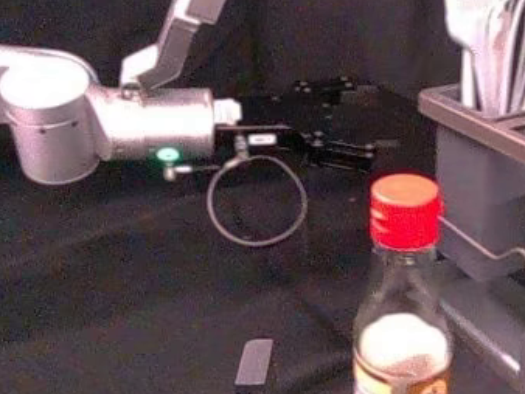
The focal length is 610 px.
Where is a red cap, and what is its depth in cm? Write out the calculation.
Position in the image: (407, 207)
Opposite edges: (406, 174), (406, 248)
Size in the image = 248 - 174 = 74 px
Actual size: about 3.3 cm
Distance = focal length * actual size / size in the image = 610 * 3.3 / 74 = 27.2 cm
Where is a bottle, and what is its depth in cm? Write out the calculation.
Position in the image: (404, 346)
Opposite edges: (354, 328), (448, 328)
Size in the image = 448 - 354 = 94 px
Actual size: about 4.1 cm
Distance = focal length * actual size / size in the image = 610 * 4.1 / 94 = 26.6 cm
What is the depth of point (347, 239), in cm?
55.0
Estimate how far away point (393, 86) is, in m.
1.055
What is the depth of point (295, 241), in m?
0.547
